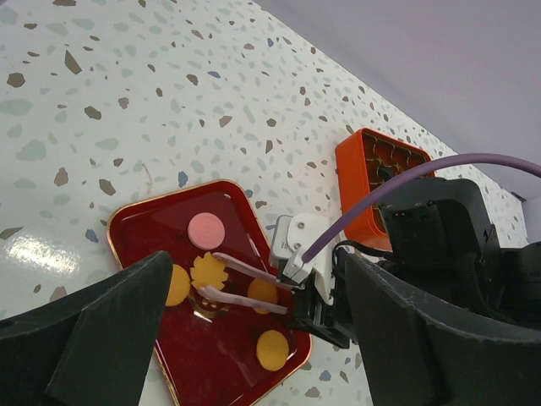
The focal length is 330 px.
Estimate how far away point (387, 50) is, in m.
0.652
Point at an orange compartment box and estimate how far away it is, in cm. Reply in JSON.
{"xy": [370, 156], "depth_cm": 54.4}
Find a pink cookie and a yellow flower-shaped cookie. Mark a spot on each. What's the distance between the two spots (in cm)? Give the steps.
Pink cookie: pixel (205, 227), depth ≈ 38.6 cm
Yellow flower-shaped cookie: pixel (207, 272), depth ≈ 36.1 cm
Difference across the image ≈ 4.8 cm
Depth difference = 38.6 − 36.1 = 2.5 cm
Straight-line distance = √(difference across the image² + depth difference²) = √(4.8² + 2.5²) = 5.4 cm
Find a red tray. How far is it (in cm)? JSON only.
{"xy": [205, 342], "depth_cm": 34.6}
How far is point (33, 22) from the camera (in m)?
0.373
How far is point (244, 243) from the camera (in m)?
0.413
